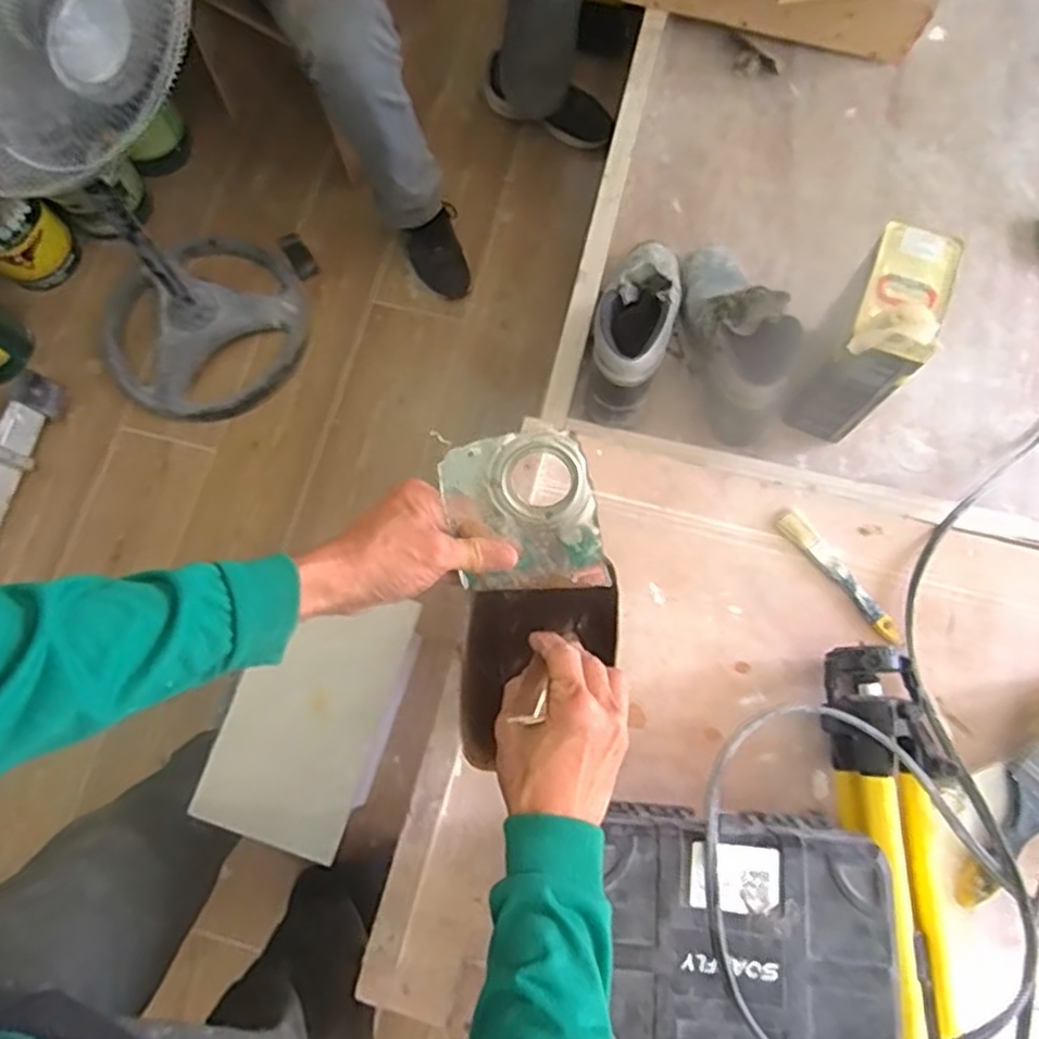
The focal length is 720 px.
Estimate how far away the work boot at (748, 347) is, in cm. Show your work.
Edge pixels: (724, 253), (728, 445)
Actual size across the view ≈ 26.3 cm
Size in pixels = √((728 − 724)² + (445 − 253)²) = 192 px
Depth = focal length × actual size / size in pixels = 720 × 26.3 / 192 = 98.6 cm
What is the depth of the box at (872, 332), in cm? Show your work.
Edge pixels: (940, 234), (826, 442)
Actual size across the view ≈ 29.7 cm
Size in pixels = √((940 − 826)² + (442 − 234)²) = 237 px
Depth = focal length × actual size / size in pixels = 720 × 29.7 / 237 = 90.2 cm
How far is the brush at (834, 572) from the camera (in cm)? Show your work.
Edge pixels: (778, 512), (900, 639)
Actual size across the view ≈ 18.8 cm
Size in pixels = √((900 − 778)² + (639 − 512)²) = 176 px
Depth = focal length × actual size / size in pixels = 720 × 18.8 / 176 = 76.9 cm
